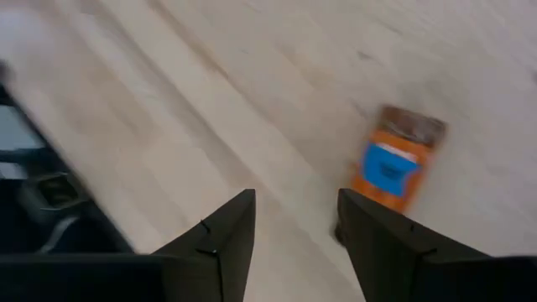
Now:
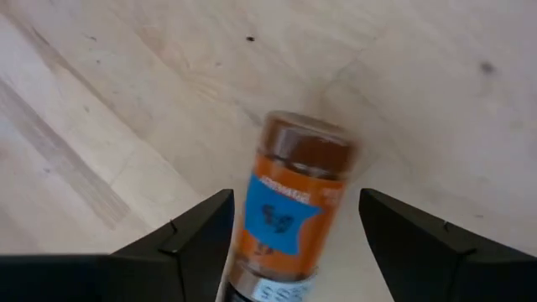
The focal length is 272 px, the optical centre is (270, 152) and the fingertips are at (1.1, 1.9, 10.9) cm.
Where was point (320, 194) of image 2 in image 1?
[421, 156]
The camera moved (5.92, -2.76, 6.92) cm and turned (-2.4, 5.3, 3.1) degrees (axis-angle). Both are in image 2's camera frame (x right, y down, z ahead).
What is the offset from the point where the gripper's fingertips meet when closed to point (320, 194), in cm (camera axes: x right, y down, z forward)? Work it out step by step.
In image 1: (421, 156)
Lens distortion: small
Corrected for the turn = (421, 156) rotated by (2.4, -5.3, -3.1) degrees = (389, 138)
Shift in x = 389 - 320 = 69 px
Pixels from centre = 389 - 270 = 119 px
Depth = (focal length × move right - pixels from centre × move ahead) / shift = (272 × 5.92 - 119 × 6.92) / 69 = (1610.24 - 823.48) / 69 = 786.76 / 69 = 11.4 cm
Right of the camera = (x - centre x) × depth / focal length = (320 - 270) × 11.4 / 272 = 2.1 cm
Down from the camera = (y - centre y) × depth / focal length = (194 - 152) × 11.4 / 272 = 1.8 cm
Offset = (right, down, depth) - fingertips = (2.1, 1.8, 11.4) - (1.1, 1.9, 10.9) = (1.0, -0.1, 0.5) cm
Between the fingers? yes
